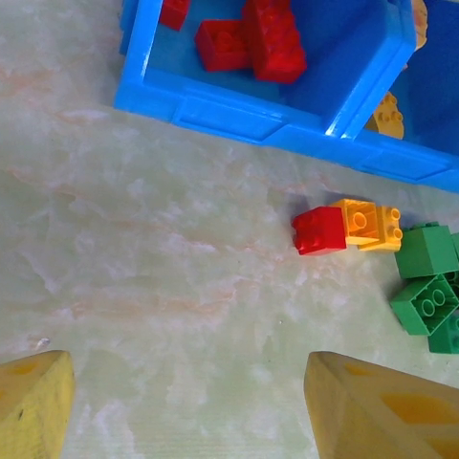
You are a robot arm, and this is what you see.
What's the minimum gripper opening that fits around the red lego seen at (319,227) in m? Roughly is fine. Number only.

0.03

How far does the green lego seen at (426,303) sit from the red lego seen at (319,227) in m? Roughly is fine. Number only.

0.12

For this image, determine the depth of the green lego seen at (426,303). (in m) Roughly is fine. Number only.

0.30

